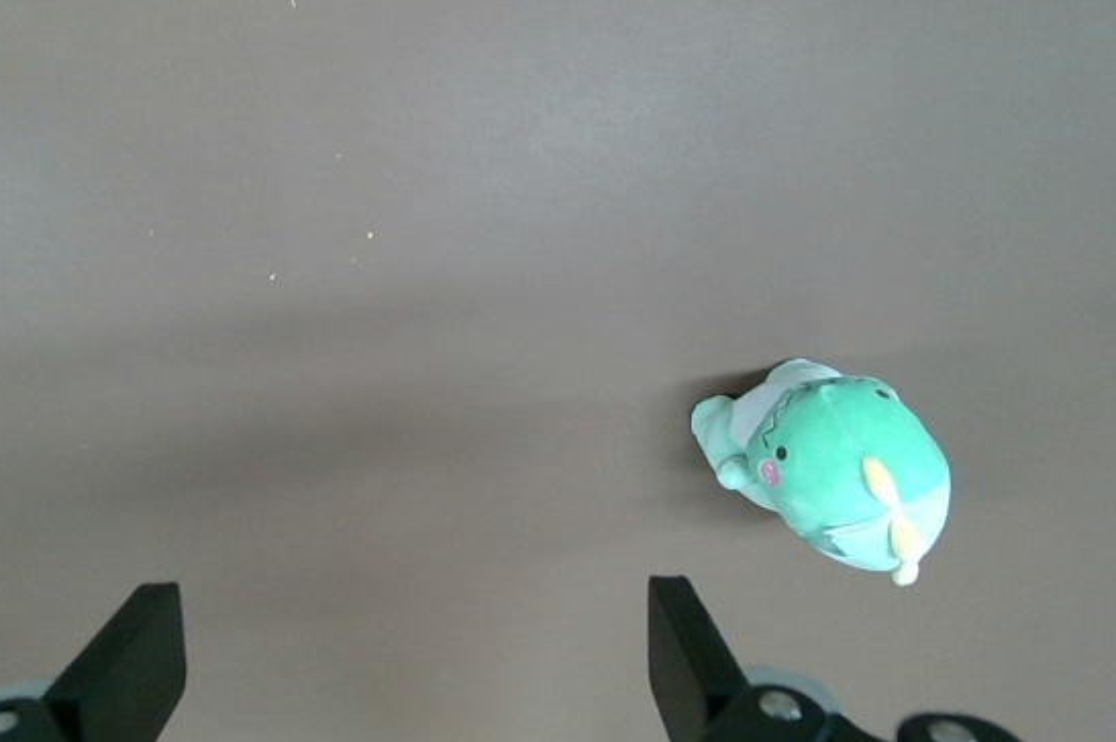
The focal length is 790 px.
The green plush toy seen at (823,447) length?
0.150m
Before I pick it up, is the green plush toy seen at (823,447) wider than 0.19m? Write 1 for yes and 0 for no.
0
Estimate how far from the lens the green plush toy seen at (823,447) is.
0.439m
